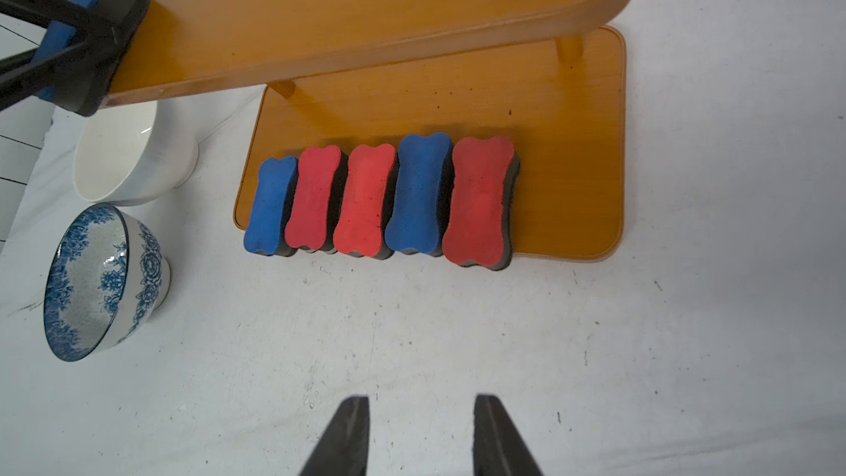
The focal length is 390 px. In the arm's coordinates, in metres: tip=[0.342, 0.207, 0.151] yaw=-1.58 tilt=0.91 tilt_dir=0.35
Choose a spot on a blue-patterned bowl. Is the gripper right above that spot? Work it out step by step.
Blue-patterned bowl: pixel (103, 281)
Going straight down, the gripper lands at: (525, 387)
Offset right in the picture ≈ -0.386 m
Offset up in the picture ≈ 0.073 m
Picture right, in the arm's axes = (cos(yaw), sin(yaw)) = (cos(-1.58), sin(-1.58)) = (-0.009, -1.000)
Picture up, in the arm's axes = (-sin(yaw), cos(yaw)) = (1.000, -0.009)
Move = offset right × picture right + offset up × picture up = -0.386 × (-0.009, -1.000) + 0.073 × (1.000, -0.009) = (0.076, 0.385) m
New position = tip + move = (0.342, 0.207) + (0.076, 0.385) = (0.418, 0.592) m
Distance to move = √(0.076² + 0.385²) = 0.392 m
Lined up (within 0.02 m)? 0.392 ≥ 0.02, so no
